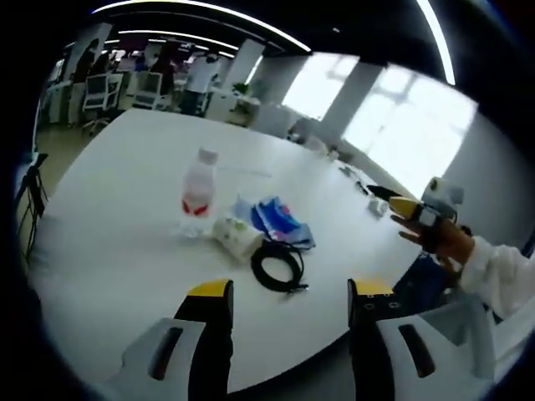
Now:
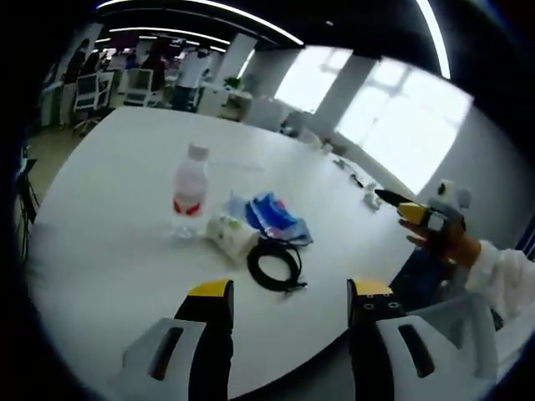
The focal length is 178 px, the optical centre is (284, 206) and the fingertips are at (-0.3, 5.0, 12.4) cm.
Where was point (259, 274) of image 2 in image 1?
[262, 275]
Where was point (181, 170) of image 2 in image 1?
[191, 173]
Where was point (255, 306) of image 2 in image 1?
[257, 305]
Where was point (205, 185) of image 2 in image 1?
[213, 188]
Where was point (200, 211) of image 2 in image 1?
[207, 212]
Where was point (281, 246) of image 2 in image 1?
[284, 248]
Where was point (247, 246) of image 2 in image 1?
[251, 248]
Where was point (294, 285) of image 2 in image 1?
[296, 286]
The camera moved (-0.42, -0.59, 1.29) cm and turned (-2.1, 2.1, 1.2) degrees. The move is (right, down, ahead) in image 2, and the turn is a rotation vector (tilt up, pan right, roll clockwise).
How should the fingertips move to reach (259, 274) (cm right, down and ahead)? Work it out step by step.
In image 1: (262, 275)
Lens distortion: small
With the camera's turn undone = (262, 275) rotated by (2.1, -2.1, -1.2) degrees = (257, 268)
Shift in y = 268 - 274 = -6 px, too small to triangulate
Estimated depth: about 30.2 cm
Right of the camera: about -4.4 cm
Down from the camera: about 12.4 cm
From the fingertips = (right, down, depth) - fingertips = (-4.4, 12.4, 30.2) - (-0.3, 5.0, 12.4) = (-4.1, 7.4, 17.8) cm
Between the fingers? no
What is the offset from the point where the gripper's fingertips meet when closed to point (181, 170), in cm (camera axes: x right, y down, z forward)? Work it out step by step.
In image 1: (191, 173)
Lens distortion: too large to triangulate
Estimated depth: about 21.6 cm
Right of the camera: about -14.3 cm
Down from the camera: about -4.9 cm
From the fingertips = (right, down, depth) - fingertips = (-14.3, -4.9, 21.6) - (-0.3, 5.0, 12.4) = (-14.0, -9.9, 9.2) cm
Between the fingers? no
